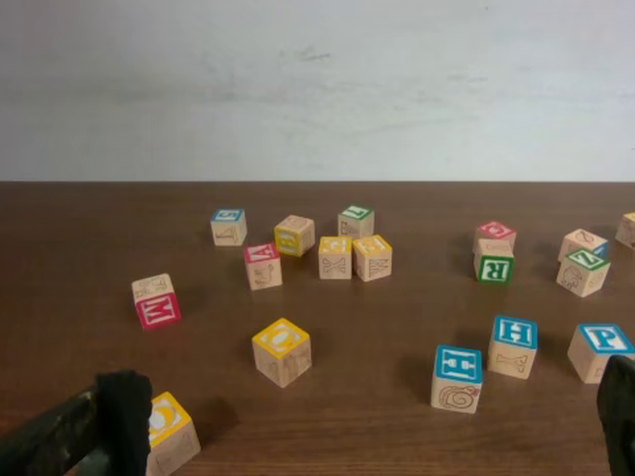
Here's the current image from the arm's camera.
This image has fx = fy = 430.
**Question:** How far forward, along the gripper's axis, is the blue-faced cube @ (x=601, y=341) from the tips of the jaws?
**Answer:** 6.8 in

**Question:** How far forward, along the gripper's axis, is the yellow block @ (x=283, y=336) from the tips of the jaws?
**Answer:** 6.9 in

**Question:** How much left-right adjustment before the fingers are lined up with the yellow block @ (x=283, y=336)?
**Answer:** 2.2 in to the left

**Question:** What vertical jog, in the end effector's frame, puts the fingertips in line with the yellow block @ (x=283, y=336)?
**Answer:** 4.9 in down

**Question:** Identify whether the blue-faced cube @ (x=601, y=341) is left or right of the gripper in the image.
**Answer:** right

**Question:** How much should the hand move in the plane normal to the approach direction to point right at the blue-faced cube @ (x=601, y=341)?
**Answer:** 6.8 in to the right; 5.1 in down

